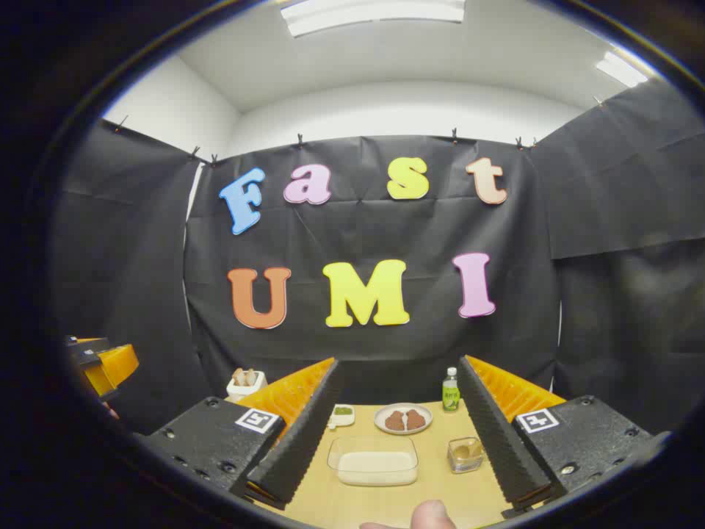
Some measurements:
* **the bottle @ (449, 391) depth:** 62.7 centimetres.
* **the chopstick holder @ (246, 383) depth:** 67.3 centimetres.
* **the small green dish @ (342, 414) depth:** 69.2 centimetres.
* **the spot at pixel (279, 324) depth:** 96.6 centimetres.
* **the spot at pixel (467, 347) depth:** 86.3 centimetres.
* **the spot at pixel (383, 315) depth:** 94.5 centimetres.
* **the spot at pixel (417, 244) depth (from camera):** 98.7 centimetres.
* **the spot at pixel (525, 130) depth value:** 118.3 centimetres.
